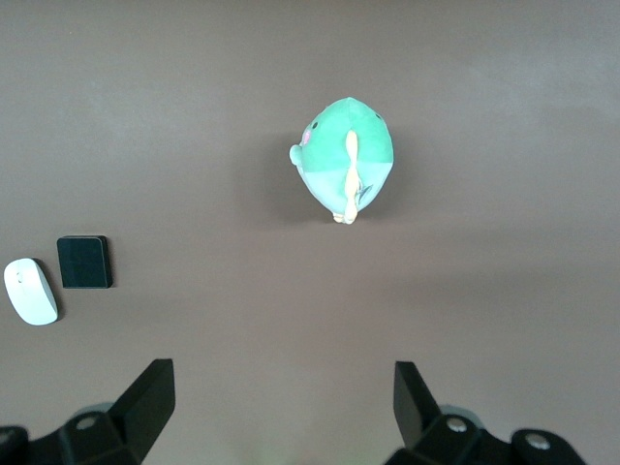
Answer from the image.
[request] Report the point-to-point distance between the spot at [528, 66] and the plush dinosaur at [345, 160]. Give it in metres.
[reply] 0.357
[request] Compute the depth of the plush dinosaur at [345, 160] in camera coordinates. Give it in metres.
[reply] 0.387
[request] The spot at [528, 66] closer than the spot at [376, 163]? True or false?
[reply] false
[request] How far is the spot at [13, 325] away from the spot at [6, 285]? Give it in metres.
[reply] 0.086
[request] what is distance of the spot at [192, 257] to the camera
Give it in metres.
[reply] 0.595
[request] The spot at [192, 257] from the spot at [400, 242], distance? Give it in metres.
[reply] 0.330
